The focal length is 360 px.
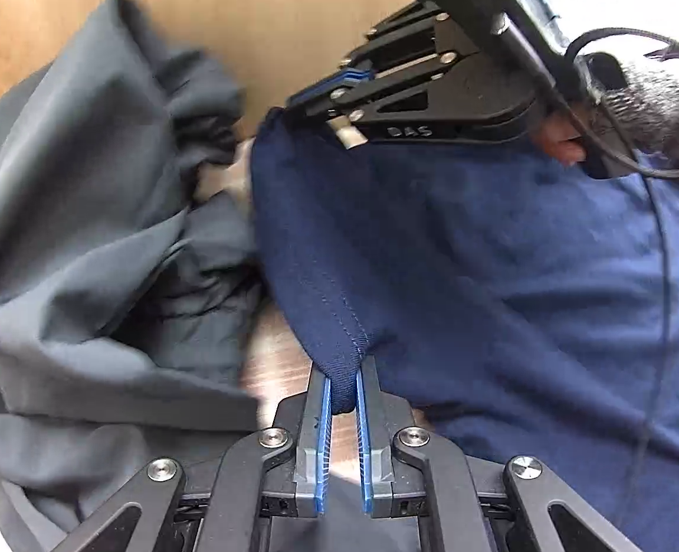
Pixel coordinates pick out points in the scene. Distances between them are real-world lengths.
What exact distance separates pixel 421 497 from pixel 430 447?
1.3 cm

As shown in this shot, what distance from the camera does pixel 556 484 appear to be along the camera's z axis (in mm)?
59

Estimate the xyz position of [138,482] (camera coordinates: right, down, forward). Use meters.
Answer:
(-0.045, 0.046, 0.062)

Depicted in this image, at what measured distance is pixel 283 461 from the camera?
7.7cm

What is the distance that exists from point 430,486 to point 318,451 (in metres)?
0.03

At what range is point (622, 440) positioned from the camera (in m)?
0.12

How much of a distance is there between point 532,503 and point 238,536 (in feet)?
0.19

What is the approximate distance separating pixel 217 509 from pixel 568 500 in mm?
72

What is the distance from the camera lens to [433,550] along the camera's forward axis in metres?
0.05

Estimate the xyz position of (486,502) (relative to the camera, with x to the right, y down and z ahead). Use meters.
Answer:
(0.032, 0.050, 0.064)

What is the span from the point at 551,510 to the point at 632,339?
138 millimetres

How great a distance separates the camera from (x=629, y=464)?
11.7 cm

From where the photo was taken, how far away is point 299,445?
81mm

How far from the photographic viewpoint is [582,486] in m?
0.11

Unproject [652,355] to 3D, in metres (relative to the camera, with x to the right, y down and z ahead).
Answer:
(0.173, 0.045, 0.142)

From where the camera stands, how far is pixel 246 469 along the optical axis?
0.07 meters

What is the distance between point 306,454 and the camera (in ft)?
0.26
